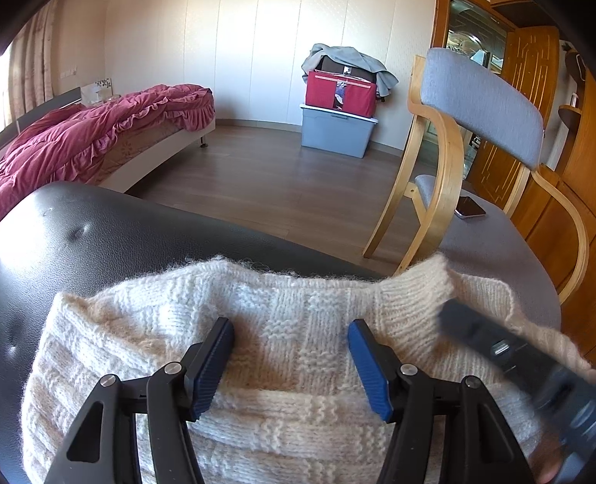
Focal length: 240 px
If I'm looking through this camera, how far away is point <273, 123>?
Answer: roughly 79.7 in
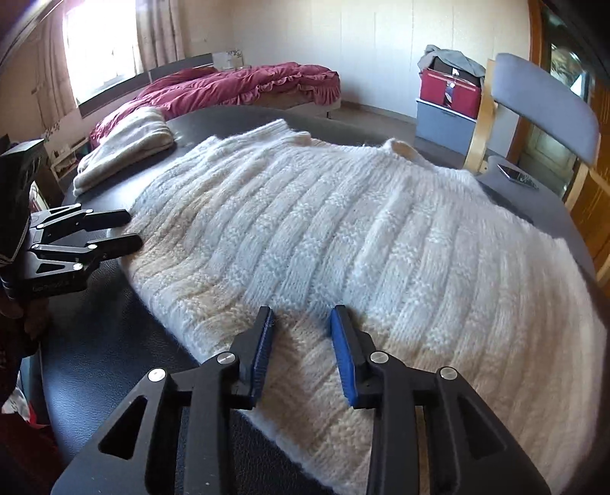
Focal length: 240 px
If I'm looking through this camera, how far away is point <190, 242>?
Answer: roughly 6.4 in
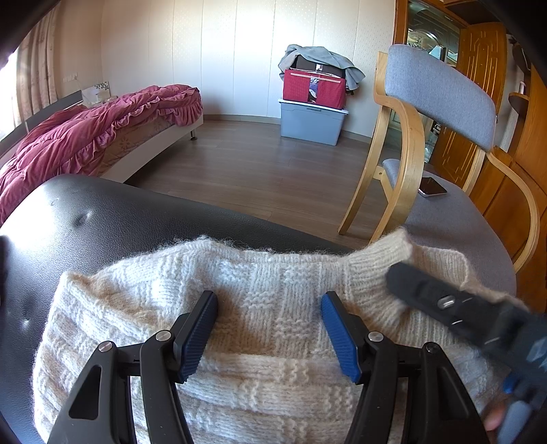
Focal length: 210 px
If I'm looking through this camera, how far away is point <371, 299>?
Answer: roughly 4.5 in
